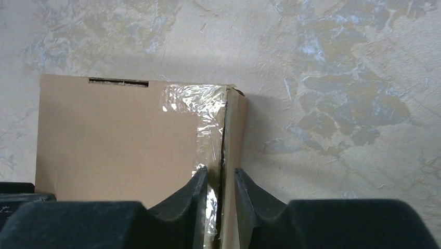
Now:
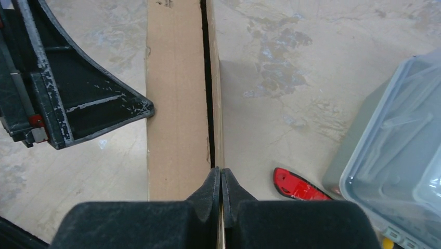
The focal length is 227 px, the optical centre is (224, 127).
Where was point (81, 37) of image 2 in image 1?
[21, 54]
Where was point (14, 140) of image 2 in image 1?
moved
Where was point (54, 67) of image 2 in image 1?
moved
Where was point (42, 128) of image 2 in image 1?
moved
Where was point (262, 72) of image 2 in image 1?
[302, 98]
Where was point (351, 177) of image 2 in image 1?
out of view
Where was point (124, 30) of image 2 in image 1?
[67, 36]
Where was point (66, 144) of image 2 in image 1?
moved
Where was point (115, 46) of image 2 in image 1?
[60, 66]
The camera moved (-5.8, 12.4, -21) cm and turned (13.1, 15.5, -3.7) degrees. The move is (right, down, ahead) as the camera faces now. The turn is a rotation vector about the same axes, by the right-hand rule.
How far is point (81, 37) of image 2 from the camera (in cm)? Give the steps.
In image 1: (21, 54)
Lens distortion: small
Without the rotation = (21, 54) rotated by (-13.1, -15.5, 3.7) degrees = (-101, 74)
Parallax in x = -101 - 81 = -182 px
Pixels from centre = -101 - 224 = -325 px
Depth = (focal length × move right - pixels from centre × move ahead) / parallax = (227 × (-5.8) - (-325) × (-21)) / (-182) = (-1316.6 - 6825) / (-182) = -8141.6 / (-182) = 44.7 cm
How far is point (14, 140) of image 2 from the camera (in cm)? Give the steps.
In image 1: it moved, so can't triangulate
Estimated depth ≈ 13.8 cm
